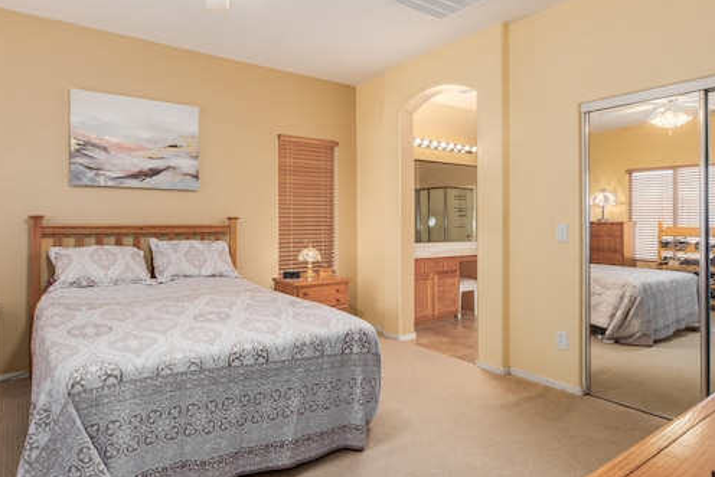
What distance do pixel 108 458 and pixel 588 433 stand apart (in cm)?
260

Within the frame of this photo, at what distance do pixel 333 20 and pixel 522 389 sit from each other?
10.5 ft

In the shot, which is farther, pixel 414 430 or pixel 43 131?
pixel 43 131

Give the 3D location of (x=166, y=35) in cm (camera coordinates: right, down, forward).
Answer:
(-169, -180, 369)

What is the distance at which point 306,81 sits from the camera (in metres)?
4.88

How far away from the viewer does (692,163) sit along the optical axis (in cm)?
289

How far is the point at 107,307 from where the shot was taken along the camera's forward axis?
103 inches

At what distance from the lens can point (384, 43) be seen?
13.3 feet

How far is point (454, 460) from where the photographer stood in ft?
8.09

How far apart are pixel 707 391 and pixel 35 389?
3631mm

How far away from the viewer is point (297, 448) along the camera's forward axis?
2284mm

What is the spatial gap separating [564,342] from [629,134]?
60.5 inches

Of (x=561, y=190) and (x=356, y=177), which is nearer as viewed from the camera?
(x=561, y=190)

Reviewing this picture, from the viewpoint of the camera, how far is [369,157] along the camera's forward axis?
513 centimetres

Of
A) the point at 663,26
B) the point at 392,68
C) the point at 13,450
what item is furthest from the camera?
the point at 392,68

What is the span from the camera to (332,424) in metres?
2.41

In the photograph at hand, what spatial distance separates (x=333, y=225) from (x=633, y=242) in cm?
292

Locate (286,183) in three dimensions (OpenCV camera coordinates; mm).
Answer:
(-795, -607, 4805)

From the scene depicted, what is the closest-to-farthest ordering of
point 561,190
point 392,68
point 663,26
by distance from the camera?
point 663,26 < point 561,190 < point 392,68

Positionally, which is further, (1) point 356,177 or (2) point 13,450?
(1) point 356,177

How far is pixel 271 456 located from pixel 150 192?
2.66m

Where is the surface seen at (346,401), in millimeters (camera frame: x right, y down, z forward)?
(-69, 873, 2460)

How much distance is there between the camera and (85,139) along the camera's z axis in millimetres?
3494
